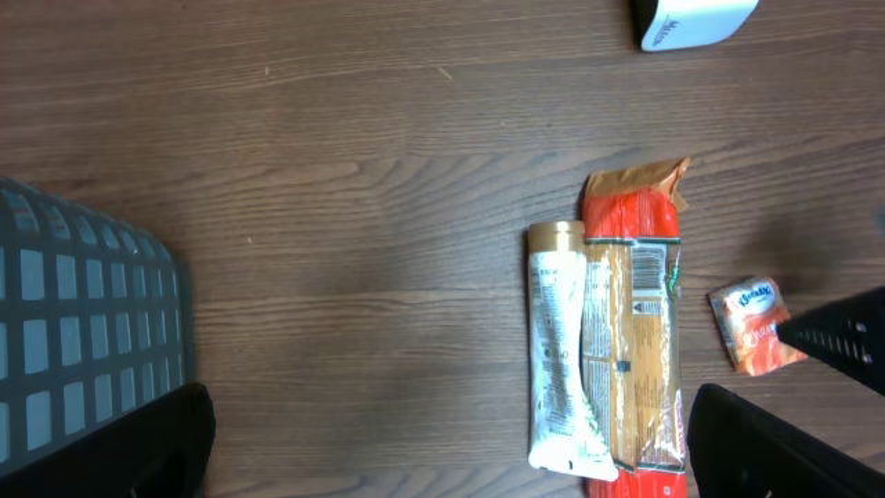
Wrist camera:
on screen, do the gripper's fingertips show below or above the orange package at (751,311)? The gripper's fingertips appear below the orange package at (751,311) in the frame.
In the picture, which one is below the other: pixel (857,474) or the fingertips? Pixel (857,474) appears below the fingertips in the picture.
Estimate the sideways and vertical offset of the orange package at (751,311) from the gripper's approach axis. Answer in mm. It's 264mm right and 144mm down.
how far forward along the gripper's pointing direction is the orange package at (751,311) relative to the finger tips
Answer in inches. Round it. Approximately 10in.
